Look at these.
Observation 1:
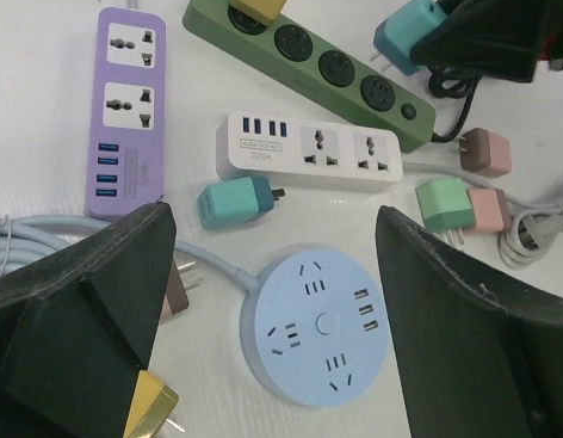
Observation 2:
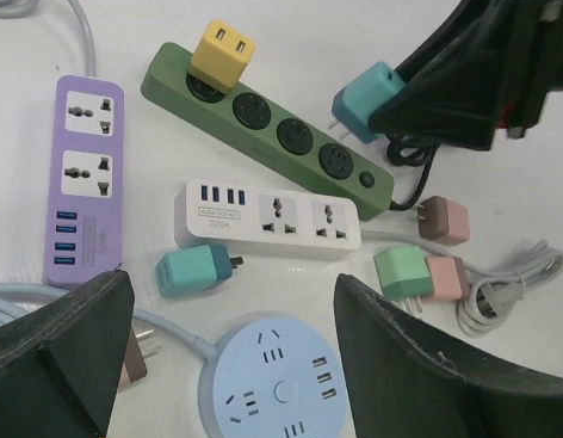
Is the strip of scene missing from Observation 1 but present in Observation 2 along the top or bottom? top
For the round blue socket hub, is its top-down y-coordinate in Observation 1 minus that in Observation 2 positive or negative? negative
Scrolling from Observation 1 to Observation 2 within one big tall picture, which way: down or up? up
